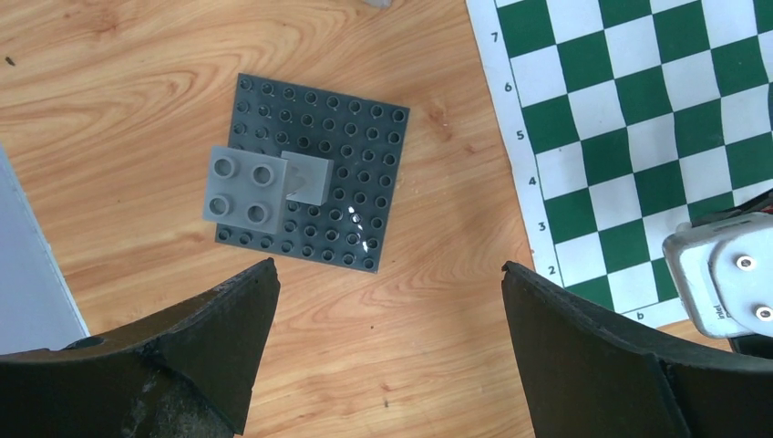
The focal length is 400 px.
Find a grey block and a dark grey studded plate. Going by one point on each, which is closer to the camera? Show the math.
Grey block: at (242, 185), depth ~ 16.1 cm
Dark grey studded plate: at (363, 157), depth ~ 29.0 cm
Comparison: 16.1 < 29.0
Closer: grey block
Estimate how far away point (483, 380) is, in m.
0.332
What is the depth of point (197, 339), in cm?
8.7
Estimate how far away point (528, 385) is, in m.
0.122
